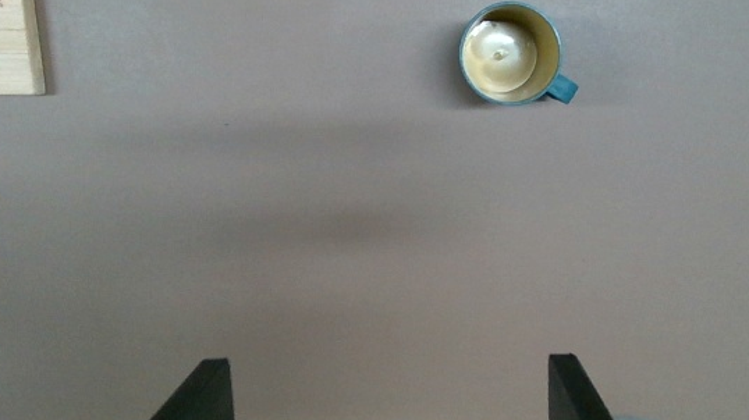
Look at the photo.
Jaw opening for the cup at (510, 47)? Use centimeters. 9.3 cm.
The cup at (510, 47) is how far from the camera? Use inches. 20.4 in.
